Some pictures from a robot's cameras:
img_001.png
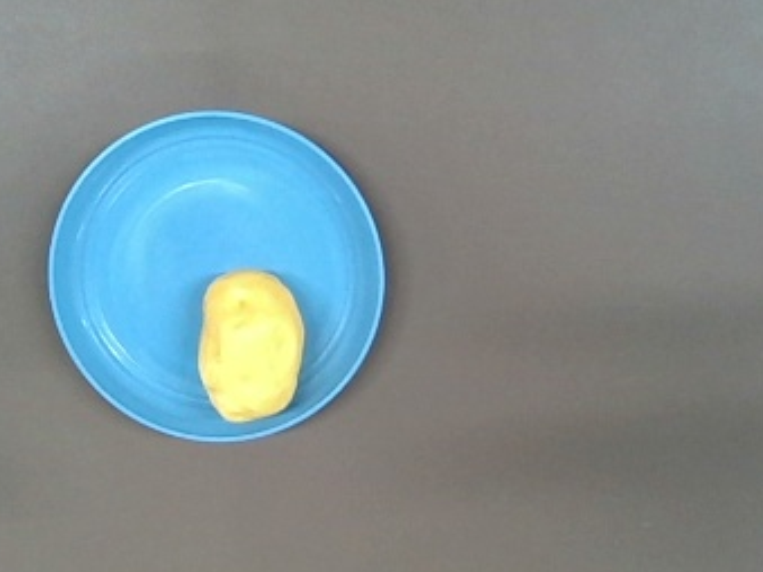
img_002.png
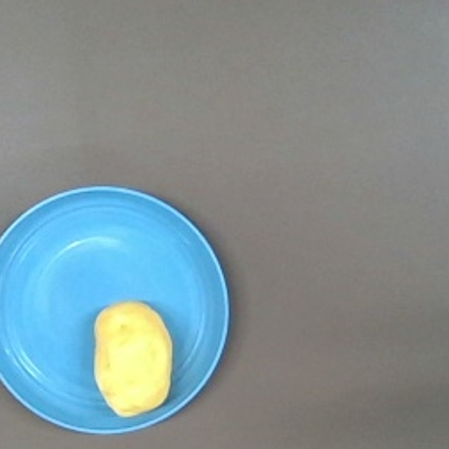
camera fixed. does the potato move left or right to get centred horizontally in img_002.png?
right
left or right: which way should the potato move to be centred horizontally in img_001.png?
right
